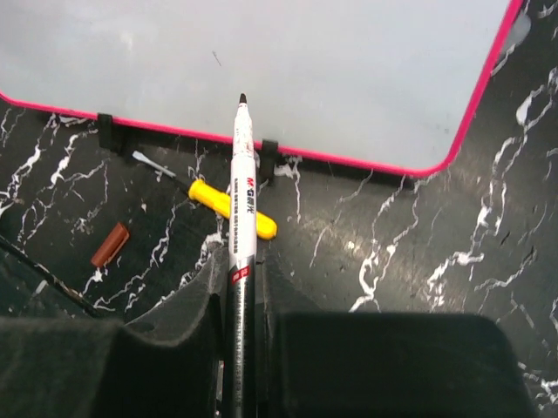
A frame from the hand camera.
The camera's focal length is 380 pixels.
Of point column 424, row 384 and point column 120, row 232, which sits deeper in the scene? Point column 120, row 232.
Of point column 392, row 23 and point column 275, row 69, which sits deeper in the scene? Point column 275, row 69.
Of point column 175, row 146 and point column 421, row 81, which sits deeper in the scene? Point column 175, row 146.
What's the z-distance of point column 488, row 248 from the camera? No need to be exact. Approx. 12 inches.
